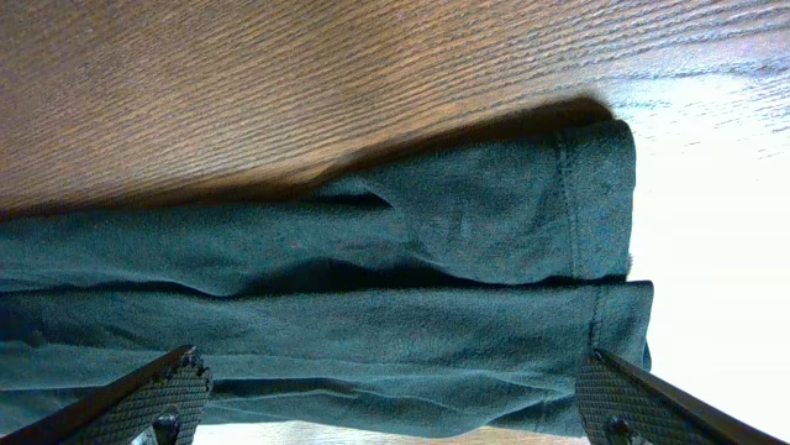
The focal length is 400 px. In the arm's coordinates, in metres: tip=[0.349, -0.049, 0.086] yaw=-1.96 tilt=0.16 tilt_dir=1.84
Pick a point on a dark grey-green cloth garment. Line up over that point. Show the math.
Dark grey-green cloth garment: at (396, 304)
Where the gripper would land: (418, 200)
Gap right in the image ≈ -0.008 m
Gap up in the image ≈ -0.054 m
Image right, in the arm's axes = (cos(yaw), sin(yaw)) = (cos(-1.96), sin(-1.96)) = (-0.379, -0.925)
Image up, in the arm's axes = (-sin(yaw), cos(yaw)) = (0.925, -0.379)
Move = gap right × image right + gap up × image up = -0.008 × (-0.379, -0.925) + (-0.054) × (0.925, -0.379) = (-0.047, 0.028) m
New position = tip + move = (0.349, -0.049) + (-0.047, 0.028) = (0.302, -0.021) m
Distance to move = √((-0.047)² + 0.028²) = 0.055 m
Lined up before moving (within 0.02 m)? 0.055 ≥ 0.02, so no
